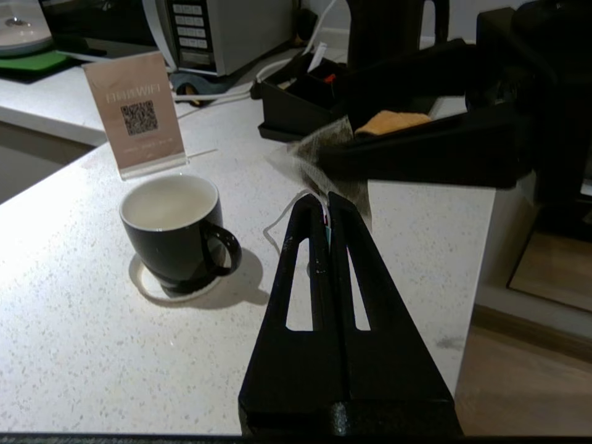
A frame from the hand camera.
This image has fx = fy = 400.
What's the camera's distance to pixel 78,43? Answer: The scene depth at pixel 78,43 is 89.7 centimetres.
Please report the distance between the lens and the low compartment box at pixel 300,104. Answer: The low compartment box at pixel 300,104 has a depth from the camera of 58.3 centimetres.
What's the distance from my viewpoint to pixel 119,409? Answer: Measured from the camera, pixel 119,409 is 31.6 centimetres away.
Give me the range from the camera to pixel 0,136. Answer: Pixel 0,136 has a depth from the camera of 90.2 centimetres.
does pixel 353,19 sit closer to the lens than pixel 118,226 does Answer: No.
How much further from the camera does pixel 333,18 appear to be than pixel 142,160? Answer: Seen from the camera, pixel 333,18 lies further off than pixel 142,160 by about 37.8 centimetres.
